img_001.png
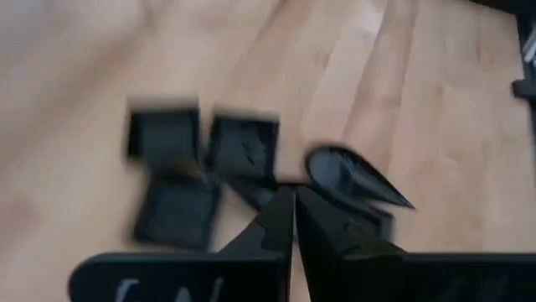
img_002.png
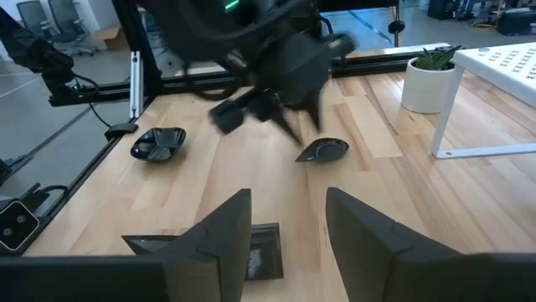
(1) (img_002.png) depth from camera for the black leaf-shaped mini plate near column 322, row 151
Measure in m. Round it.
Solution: 0.38
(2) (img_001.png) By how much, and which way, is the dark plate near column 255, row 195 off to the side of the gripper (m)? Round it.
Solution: 0.02 to the left
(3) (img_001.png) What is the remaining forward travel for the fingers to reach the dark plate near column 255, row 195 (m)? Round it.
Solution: 0.10
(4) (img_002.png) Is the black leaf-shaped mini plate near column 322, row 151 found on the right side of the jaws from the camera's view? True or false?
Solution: true
